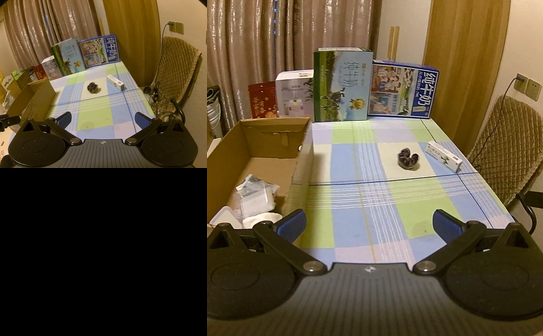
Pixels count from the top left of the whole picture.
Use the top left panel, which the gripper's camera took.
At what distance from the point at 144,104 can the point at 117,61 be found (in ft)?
1.532

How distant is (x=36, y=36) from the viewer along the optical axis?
1.226 metres

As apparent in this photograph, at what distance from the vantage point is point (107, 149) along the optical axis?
5.0 cm

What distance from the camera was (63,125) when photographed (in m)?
0.100

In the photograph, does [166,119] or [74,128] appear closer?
[74,128]

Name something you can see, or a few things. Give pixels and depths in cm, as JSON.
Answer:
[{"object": "small white carton", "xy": [115, 82], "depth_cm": 49.5}, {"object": "quilted chair", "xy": [177, 72], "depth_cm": 58.8}, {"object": "checked tablecloth", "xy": [95, 115], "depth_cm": 41.3}]

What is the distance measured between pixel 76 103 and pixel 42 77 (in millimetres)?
509

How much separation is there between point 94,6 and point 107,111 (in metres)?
1.547

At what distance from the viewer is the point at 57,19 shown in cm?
114.6

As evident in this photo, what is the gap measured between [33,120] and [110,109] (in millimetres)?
368

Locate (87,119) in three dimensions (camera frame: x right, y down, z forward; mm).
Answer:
(-68, 130, 401)

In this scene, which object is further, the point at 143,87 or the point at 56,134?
the point at 143,87

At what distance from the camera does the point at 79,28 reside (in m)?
1.300

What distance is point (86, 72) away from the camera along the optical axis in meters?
0.738

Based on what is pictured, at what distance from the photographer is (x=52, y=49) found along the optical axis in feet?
2.014

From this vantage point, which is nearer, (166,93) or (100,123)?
(100,123)

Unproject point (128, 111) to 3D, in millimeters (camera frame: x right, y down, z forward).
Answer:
(106, 93, 391)

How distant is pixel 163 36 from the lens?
25.32 inches
